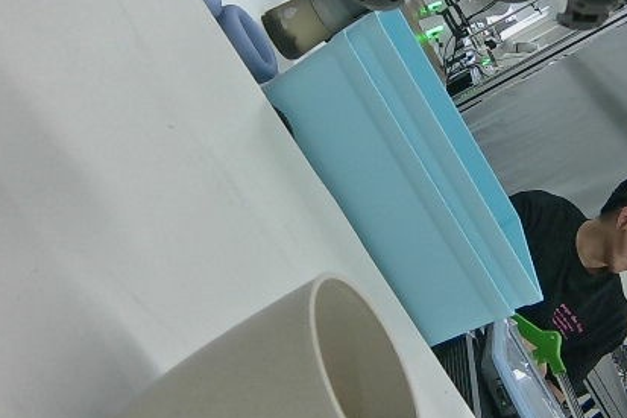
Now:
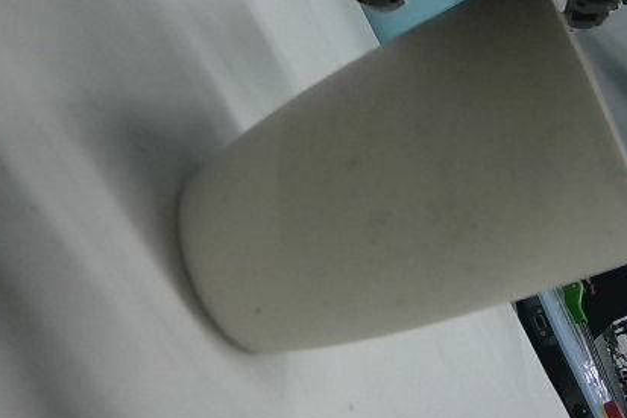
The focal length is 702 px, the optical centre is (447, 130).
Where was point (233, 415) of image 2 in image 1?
out of view
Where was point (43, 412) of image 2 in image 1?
out of view
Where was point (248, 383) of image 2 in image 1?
out of view
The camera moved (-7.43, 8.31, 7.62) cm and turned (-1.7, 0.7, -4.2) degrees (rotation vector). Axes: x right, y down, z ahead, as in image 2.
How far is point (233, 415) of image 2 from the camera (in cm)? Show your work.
In image 1: out of view, so can't triangulate
Depth ≈ 16.8 cm
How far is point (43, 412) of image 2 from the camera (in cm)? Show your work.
In image 1: out of view, so can't triangulate
Depth ≈ 11.8 cm
